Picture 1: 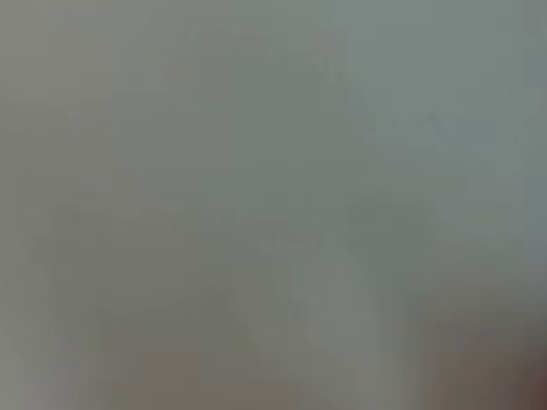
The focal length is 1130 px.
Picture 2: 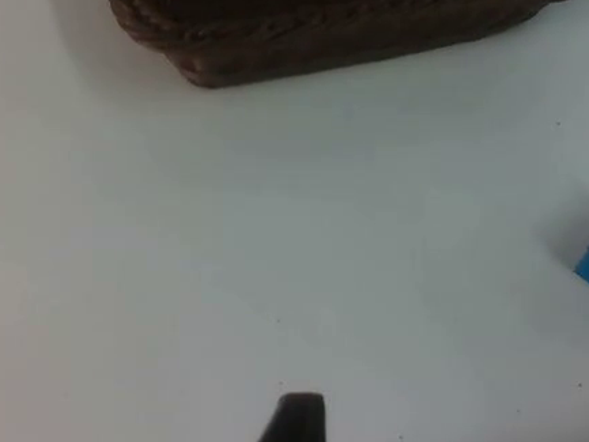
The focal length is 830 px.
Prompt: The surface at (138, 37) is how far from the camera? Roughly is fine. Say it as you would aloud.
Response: forty-one centimetres

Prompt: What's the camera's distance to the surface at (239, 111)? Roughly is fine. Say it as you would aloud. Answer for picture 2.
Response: forty-eight centimetres

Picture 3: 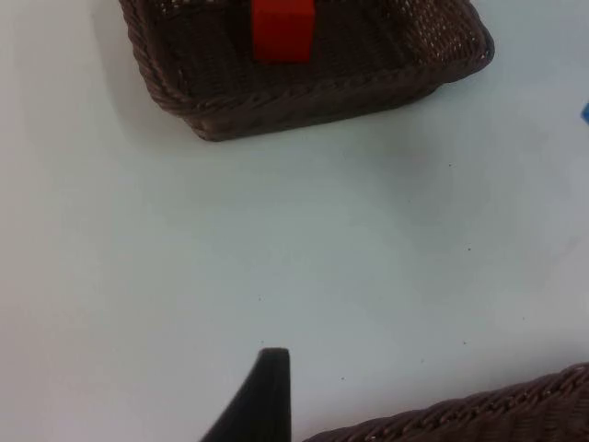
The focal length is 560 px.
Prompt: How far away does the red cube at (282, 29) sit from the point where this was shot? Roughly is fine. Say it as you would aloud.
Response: forty-eight centimetres

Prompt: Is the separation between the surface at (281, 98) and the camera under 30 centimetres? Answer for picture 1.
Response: yes

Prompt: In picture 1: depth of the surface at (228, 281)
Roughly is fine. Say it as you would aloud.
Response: thirteen centimetres

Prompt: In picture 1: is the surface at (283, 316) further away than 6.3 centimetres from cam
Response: yes

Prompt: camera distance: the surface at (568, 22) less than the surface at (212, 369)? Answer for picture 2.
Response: no

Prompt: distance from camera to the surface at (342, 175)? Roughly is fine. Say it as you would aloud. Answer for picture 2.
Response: forty-six centimetres

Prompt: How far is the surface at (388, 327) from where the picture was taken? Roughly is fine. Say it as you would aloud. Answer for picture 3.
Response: forty-two centimetres

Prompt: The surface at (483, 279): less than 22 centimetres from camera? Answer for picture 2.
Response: no

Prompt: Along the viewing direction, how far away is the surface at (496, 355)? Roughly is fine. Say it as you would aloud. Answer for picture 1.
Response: thirteen centimetres

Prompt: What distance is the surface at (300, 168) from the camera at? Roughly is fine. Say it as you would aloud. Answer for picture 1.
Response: thirteen centimetres

